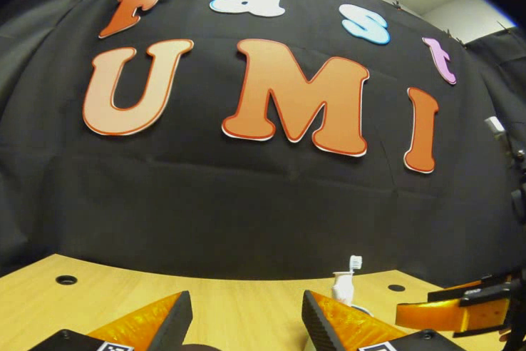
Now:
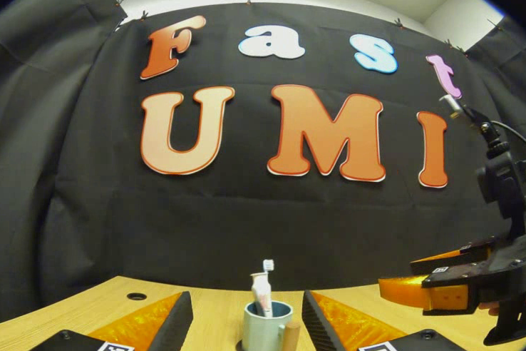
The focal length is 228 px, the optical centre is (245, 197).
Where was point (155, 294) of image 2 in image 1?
[89, 279]
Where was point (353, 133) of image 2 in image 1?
[331, 98]
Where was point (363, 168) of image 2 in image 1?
[341, 139]
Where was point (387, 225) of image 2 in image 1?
[363, 209]
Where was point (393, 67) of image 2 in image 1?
[384, 39]
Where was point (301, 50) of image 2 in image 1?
[281, 10]
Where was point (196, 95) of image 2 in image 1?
[150, 49]
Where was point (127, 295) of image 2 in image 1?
[57, 278]
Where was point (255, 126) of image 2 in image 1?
[213, 82]
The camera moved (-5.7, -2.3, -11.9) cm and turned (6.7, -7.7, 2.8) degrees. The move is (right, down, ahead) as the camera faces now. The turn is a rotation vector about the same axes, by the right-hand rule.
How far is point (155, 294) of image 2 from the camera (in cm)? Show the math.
In image 1: (89, 279)
Lens distortion: too large to triangulate
Depth: about 55.3 cm
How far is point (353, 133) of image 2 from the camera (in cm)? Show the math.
In image 1: (331, 98)
Lens distortion: too large to triangulate
Depth: about 65.5 cm
